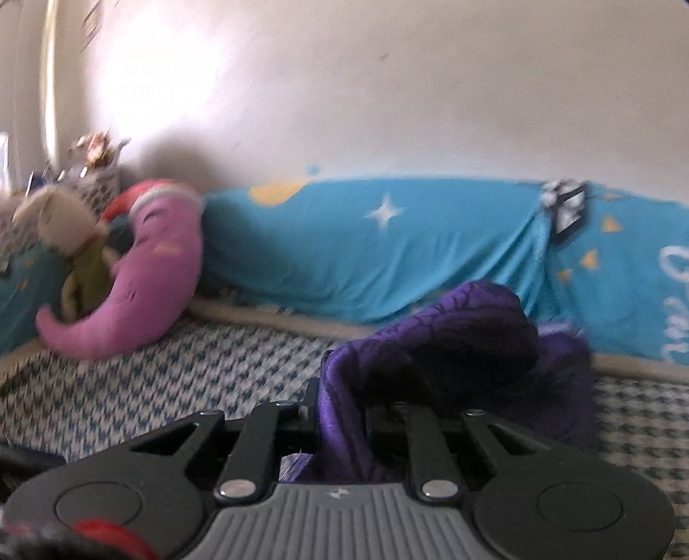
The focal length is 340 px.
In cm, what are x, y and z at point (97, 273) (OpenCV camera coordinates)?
(-40.0, -1.8, 45.6)

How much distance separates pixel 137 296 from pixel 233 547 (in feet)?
1.368

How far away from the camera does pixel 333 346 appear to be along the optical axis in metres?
0.385

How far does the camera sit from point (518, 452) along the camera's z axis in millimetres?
69

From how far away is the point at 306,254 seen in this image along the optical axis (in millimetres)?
449

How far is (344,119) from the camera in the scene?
0.472m

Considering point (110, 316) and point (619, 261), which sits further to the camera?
point (110, 316)

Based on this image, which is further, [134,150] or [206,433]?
[134,150]

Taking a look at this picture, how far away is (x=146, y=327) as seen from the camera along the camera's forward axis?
378 mm

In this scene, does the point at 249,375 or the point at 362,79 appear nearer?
the point at 249,375

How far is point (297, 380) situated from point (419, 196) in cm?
24.2

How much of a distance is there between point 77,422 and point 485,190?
52.4 cm

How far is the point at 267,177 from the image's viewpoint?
1.865ft

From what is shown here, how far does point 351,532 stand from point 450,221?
1.152 ft

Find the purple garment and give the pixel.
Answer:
[451,350]

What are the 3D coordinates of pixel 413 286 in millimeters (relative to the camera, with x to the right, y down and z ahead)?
(77, 7, 380)

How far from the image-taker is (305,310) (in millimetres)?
446

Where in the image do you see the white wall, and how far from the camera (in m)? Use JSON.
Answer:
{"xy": [335, 79], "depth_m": 0.454}

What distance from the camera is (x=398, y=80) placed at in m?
0.413
